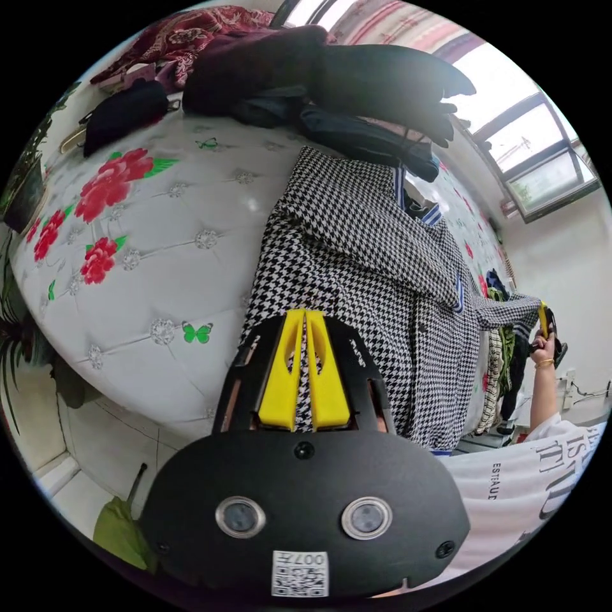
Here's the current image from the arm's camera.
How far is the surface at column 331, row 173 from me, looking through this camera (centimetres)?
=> Looks like 28.2 centimetres.
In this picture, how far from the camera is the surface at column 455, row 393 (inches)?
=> I'd say 12.6 inches.
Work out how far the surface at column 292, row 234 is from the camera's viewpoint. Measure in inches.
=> I'd estimate 9.1 inches.
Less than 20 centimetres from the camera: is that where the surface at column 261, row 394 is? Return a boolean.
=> True
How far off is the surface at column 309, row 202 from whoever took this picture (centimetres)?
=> Around 23.7 centimetres.
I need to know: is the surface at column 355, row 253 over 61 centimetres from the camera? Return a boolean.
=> False
